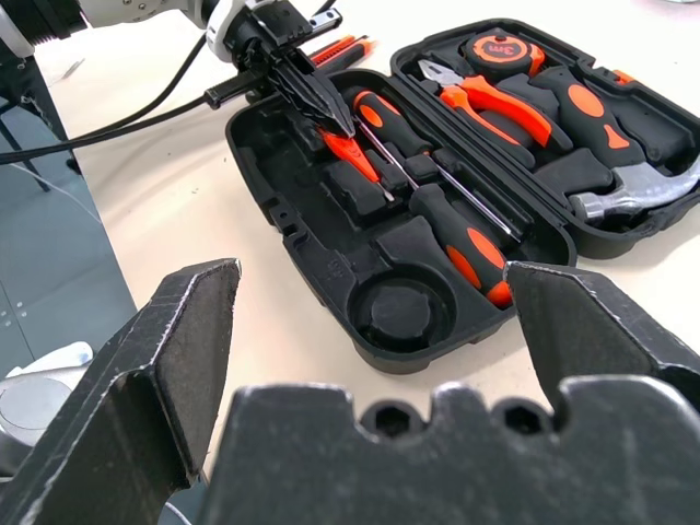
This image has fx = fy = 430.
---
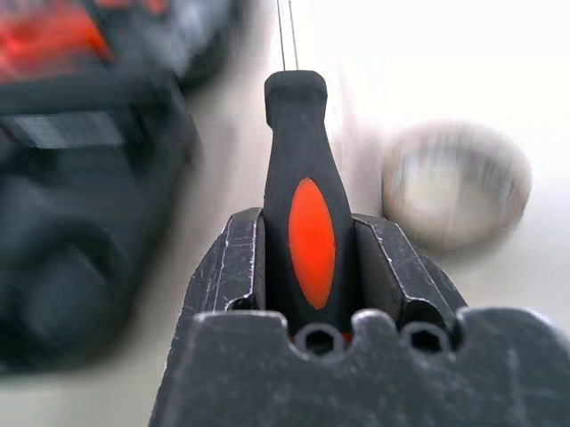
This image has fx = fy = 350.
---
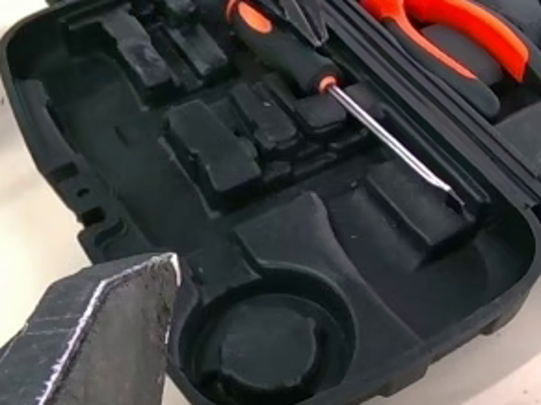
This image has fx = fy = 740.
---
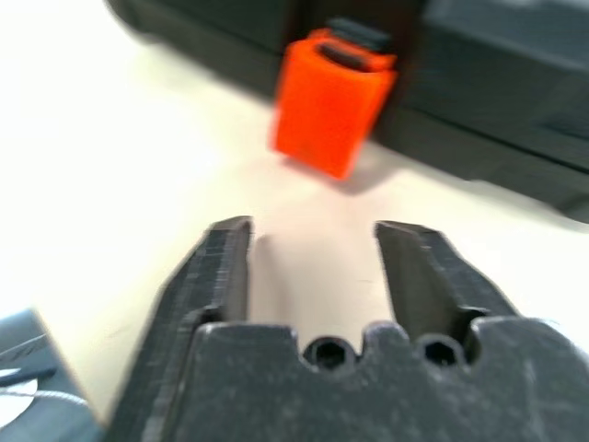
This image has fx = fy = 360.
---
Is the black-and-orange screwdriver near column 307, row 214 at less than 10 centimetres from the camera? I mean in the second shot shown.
yes

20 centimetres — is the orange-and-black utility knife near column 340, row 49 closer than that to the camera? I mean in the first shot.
no

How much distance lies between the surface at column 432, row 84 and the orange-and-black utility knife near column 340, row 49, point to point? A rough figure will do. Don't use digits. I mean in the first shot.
twelve centimetres

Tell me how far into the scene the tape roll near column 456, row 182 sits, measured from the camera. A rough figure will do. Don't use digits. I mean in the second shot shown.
thirteen centimetres

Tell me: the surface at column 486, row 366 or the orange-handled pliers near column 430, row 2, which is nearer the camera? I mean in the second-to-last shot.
the surface at column 486, row 366

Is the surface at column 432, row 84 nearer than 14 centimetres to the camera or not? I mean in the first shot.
no

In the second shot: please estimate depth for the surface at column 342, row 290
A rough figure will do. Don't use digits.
eight centimetres

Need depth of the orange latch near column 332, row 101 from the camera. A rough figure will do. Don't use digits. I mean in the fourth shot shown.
eleven centimetres

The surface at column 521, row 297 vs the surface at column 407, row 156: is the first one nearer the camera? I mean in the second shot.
yes

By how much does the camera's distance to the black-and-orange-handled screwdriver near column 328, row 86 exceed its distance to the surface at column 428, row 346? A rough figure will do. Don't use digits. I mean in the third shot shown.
nine centimetres

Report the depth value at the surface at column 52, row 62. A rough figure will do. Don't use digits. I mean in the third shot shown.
thirty-six centimetres

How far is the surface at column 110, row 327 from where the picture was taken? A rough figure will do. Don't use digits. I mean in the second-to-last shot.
eight centimetres

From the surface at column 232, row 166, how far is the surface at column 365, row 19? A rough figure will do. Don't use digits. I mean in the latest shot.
seven centimetres

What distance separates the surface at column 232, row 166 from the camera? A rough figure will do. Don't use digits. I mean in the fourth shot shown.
fourteen centimetres

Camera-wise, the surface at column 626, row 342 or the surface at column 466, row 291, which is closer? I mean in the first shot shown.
the surface at column 626, row 342

